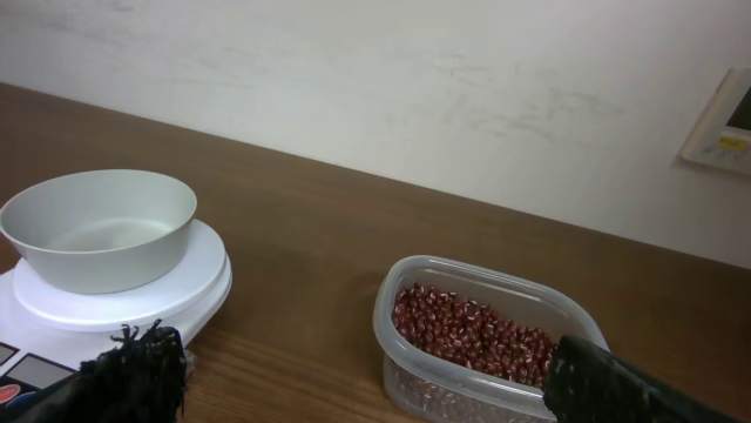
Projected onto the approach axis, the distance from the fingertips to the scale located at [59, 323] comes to 12 centimeters.
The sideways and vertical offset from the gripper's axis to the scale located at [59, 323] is 20 centimeters to the left and 10 centimeters down.
